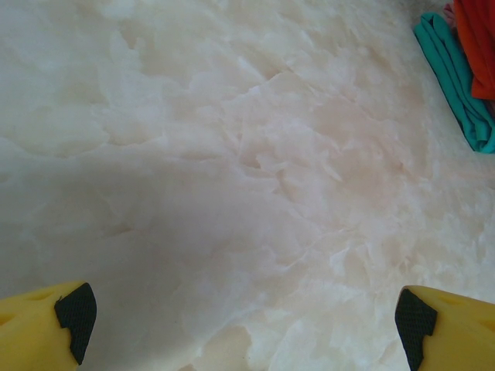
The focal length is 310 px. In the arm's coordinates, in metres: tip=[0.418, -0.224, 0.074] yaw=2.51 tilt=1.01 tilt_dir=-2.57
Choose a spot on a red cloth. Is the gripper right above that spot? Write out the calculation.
Red cloth: at (475, 15)
Going straight down, the gripper lands at: (183, 310)
Offset right in the picture ≈ 0.291 m
Offset up in the picture ≈ 0.326 m
Picture right, in the arm's axes = (cos(yaw), sin(yaw)) = (cos(2.51), sin(2.51)) = (-0.807, 0.590)
Picture up, in the arm's axes = (-sin(yaw), cos(yaw)) = (-0.590, -0.807)
Move = offset right × picture right + offset up × picture up = 0.291 × (-0.807, 0.590) + 0.326 × (-0.590, -0.807) = (-0.427, -0.091) m
Target = tip + move = (0.418, -0.224) + (-0.427, -0.091) = (-0.009, -0.315) m
Distance to move = √((-0.427)² + (-0.091)²) = 0.437 m
Lined up (within 0.02 m)? 0.437 ≥ 0.02, so no
